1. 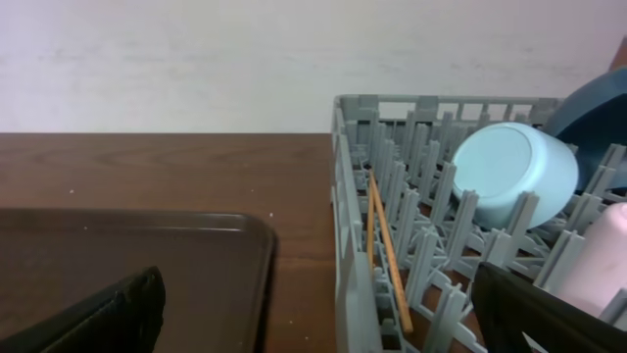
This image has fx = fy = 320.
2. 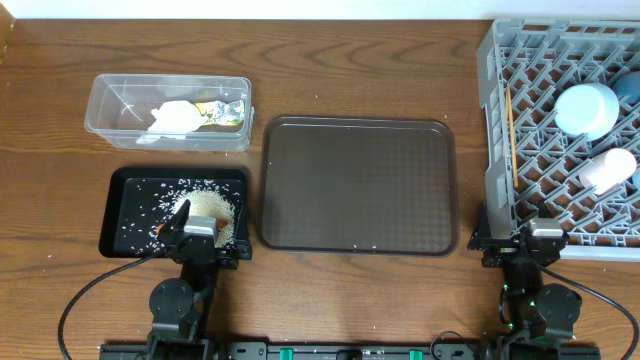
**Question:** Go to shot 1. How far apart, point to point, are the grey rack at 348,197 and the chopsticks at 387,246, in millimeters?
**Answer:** 92 millimeters

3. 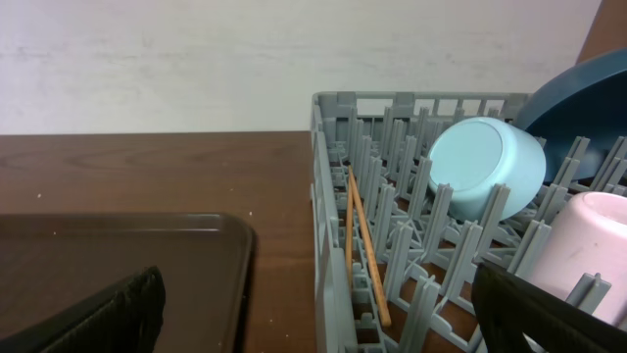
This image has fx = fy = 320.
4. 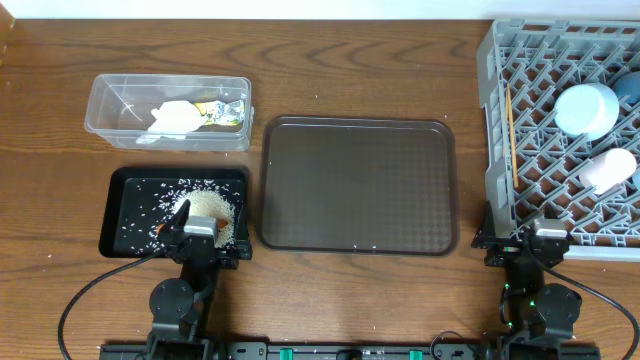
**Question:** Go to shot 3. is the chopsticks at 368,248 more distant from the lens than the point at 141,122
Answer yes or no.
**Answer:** No

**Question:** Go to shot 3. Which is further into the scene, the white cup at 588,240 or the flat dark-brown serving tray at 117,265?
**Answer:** The flat dark-brown serving tray

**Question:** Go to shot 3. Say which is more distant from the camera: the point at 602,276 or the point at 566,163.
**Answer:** The point at 566,163

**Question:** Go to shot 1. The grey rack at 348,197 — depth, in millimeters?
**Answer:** 259 millimeters

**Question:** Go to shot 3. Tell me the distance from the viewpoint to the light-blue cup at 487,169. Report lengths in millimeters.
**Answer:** 307 millimeters

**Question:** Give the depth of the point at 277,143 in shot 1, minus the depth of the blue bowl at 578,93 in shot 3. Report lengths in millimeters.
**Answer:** 285 millimeters

